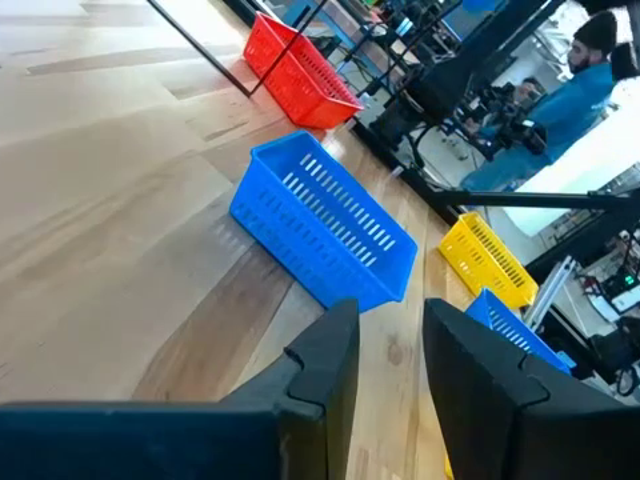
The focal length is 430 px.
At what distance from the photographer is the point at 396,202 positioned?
0.641m

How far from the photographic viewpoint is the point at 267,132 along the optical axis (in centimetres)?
49.1

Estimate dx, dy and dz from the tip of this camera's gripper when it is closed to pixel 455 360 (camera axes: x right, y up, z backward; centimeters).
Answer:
(0.5, -0.3, 2.9)

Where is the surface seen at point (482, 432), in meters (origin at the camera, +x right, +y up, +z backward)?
(0.027, -0.032, -0.068)

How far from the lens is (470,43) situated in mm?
608

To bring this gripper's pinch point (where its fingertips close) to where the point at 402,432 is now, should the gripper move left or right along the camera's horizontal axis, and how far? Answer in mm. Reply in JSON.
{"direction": "right", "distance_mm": 41}

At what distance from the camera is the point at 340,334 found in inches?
3.25

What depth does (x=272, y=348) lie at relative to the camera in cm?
28.6

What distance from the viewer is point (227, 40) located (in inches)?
23.09

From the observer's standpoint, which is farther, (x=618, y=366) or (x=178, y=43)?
(x=618, y=366)

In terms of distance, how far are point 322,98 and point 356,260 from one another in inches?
11.64

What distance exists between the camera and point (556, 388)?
5.9 cm

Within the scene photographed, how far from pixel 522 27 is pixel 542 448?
0.679 m

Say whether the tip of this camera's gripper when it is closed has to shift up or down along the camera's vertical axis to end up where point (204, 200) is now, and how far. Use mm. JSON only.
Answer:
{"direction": "up", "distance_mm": 50}

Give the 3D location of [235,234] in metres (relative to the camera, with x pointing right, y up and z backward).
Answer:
(-0.064, 0.004, -0.337)

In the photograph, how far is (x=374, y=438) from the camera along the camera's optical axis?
293 mm

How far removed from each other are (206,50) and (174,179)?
26.0 cm

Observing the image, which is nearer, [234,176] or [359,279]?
[359,279]

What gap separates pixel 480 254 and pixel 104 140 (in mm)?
491

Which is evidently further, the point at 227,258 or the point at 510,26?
the point at 510,26

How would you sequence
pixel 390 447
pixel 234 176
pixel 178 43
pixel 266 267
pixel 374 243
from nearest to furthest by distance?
pixel 390 447 → pixel 266 267 → pixel 234 176 → pixel 374 243 → pixel 178 43

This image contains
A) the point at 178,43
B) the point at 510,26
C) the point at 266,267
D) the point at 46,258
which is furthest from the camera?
the point at 510,26

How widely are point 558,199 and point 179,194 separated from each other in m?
0.619

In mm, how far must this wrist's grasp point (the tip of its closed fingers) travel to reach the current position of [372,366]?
250

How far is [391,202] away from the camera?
2.043ft

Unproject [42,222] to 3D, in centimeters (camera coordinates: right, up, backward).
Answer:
(-14.4, 0.9, -23.7)

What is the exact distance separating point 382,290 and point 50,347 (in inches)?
7.95
